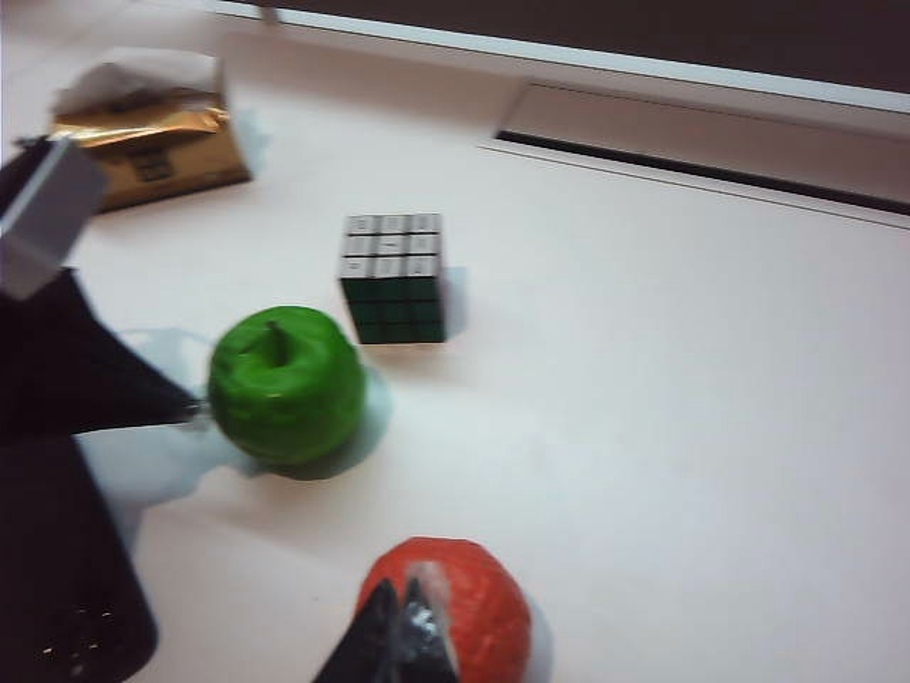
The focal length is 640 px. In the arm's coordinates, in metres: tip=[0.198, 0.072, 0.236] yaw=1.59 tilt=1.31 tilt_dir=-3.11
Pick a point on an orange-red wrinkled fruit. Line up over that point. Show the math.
Orange-red wrinkled fruit: at (469, 612)
Spot straight below the gripper: below the picture
Offset right in the picture ≈ 0.001 m
Offset up in the picture ≈ 0.052 m
Picture right, in the arm's axes = (cos(yaw), sin(yaw)) = (cos(1.59), sin(1.59)) = (-0.019, 1.000)
Picture up, in the arm's axes = (-sin(yaw), cos(yaw)) = (-1.000, -0.019)
Move = offset right × picture right + offset up × picture up = 0.001 × (-0.019, 1.000) + 0.052 × (-1.000, -0.019) = (-0.052, 0.000) m
Goal = tip + move = (0.198, 0.072) + (-0.052, 0.000) = (0.146, 0.072) m
Length of the move = √((-0.052)² + 0.000²) = 0.052 m
Lined up before moving (within 0.02 m)? 0.052 ≥ 0.02, so no
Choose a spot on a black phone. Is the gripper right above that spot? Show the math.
Black phone: at (59, 596)
Spot straight below the gripper: below the picture
Offset right in the picture ≈ -0.198 m
Offset up in the picture ≈ 0.082 m
Picture right, in the arm's axes = (cos(yaw), sin(yaw)) = (cos(1.59), sin(1.59)) = (-0.019, 1.000)
Picture up, in the arm's axes = (-sin(yaw), cos(yaw)) = (-1.000, -0.019)
Move = offset right × picture right + offset up × picture up = -0.198 × (-0.019, 1.000) + 0.082 × (-1.000, -0.019) = (-0.078, -0.200) m
Goal = tip + move = (0.198, 0.072) + (-0.078, -0.200) = (0.120, -0.128) m
Length of the move = √((-0.078)² + (-0.200)²) = 0.215 m
Lined up (within 0.02 m)? 0.215 ≥ 0.02, so no
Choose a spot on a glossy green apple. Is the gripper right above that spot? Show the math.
Glossy green apple: at (283, 383)
Spot straight below the gripper: below the picture
Offset right in the picture ≈ -0.089 m
Offset up in the picture ≈ 0.157 m
Picture right, in the arm's axes = (cos(yaw), sin(yaw)) = (cos(1.59), sin(1.59)) = (-0.019, 1.000)
Picture up, in the arm's axes = (-sin(yaw), cos(yaw)) = (-1.000, -0.019)
Move = offset right × picture right + offset up × picture up = -0.089 × (-0.019, 1.000) + 0.157 × (-1.000, -0.019) = (-0.155, -0.092) m
Goal = tip + move = (0.198, 0.072) + (-0.155, -0.092) = (0.043, -0.020) m
Length of the move = √((-0.155)² + (-0.092)²) = 0.180 m
Lined up (within 0.02 m)? 0.180 ≥ 0.02, so no
